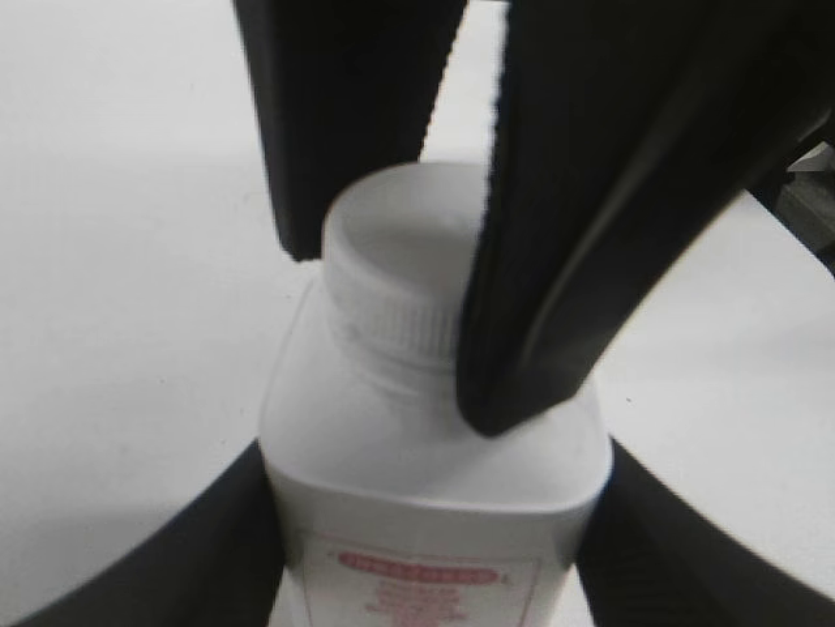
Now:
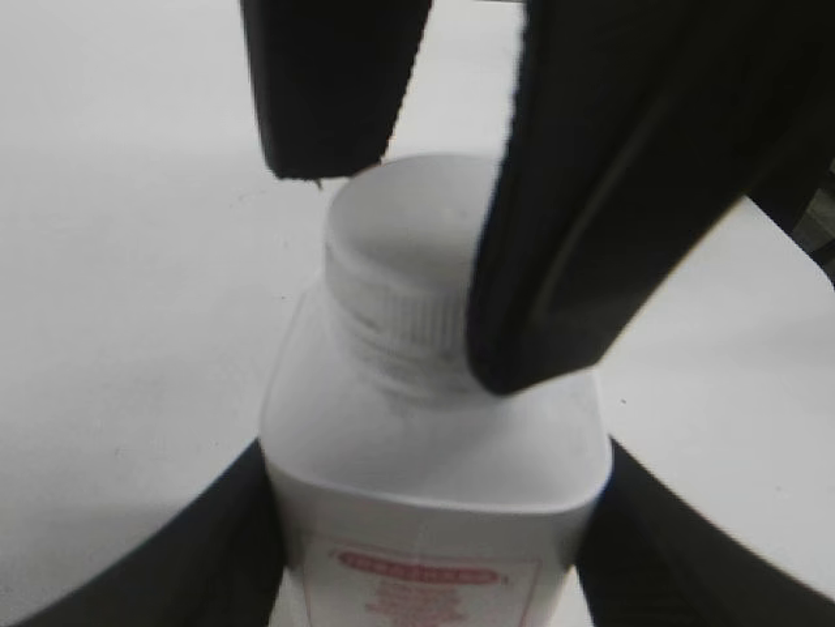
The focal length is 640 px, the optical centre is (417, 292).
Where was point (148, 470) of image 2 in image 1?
[154, 468]
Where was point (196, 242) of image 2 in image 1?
[201, 242]
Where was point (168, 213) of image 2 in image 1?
[174, 214]
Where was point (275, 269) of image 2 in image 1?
[280, 269]
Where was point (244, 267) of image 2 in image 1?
[249, 267]
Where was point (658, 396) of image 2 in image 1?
[661, 394]
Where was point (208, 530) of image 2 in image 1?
on the gripper
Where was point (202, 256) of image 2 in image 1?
[208, 256]
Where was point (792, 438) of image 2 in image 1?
[796, 436]
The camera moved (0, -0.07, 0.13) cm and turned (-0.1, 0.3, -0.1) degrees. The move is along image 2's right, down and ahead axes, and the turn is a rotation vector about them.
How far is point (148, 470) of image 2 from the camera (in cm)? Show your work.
In image 1: (154, 468)
Lens distortion: small
With the camera's turn undone = (154, 468) rotated by (0.1, -0.3, 0.1) degrees = (150, 467)
Parallax in y = 467 - 470 = -3 px, too small to triangulate
Estimated depth ≈ 19.9 cm
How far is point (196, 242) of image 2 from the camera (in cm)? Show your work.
In image 1: (201, 242)
Lens distortion: small
With the camera's turn undone = (201, 242) rotated by (0.1, -0.3, 0.1) degrees = (197, 240)
Parallax in y = 240 - 242 = -2 px, too small to triangulate
Estimated depth ≈ 27.4 cm
